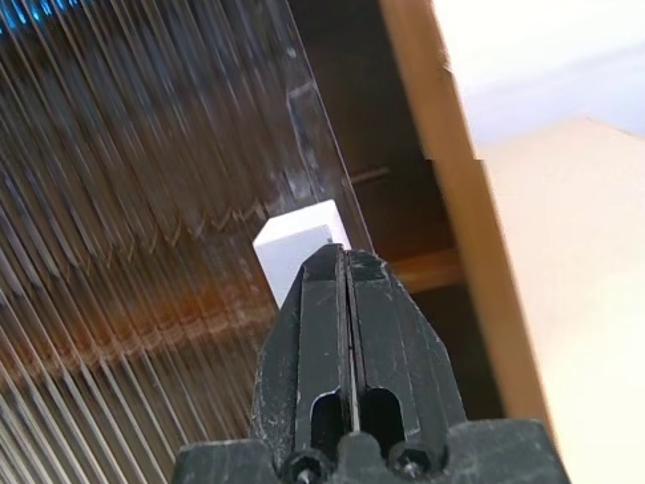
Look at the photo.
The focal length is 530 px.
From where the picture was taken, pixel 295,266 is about 12 centimeters away.
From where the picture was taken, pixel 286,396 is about 7 centimeters away.
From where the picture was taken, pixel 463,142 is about 12 centimeters away.
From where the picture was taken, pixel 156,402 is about 18 centimeters away.
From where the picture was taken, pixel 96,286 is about 17 centimeters away.
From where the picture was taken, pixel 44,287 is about 17 centimeters away.
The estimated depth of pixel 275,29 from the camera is 14 centimeters.
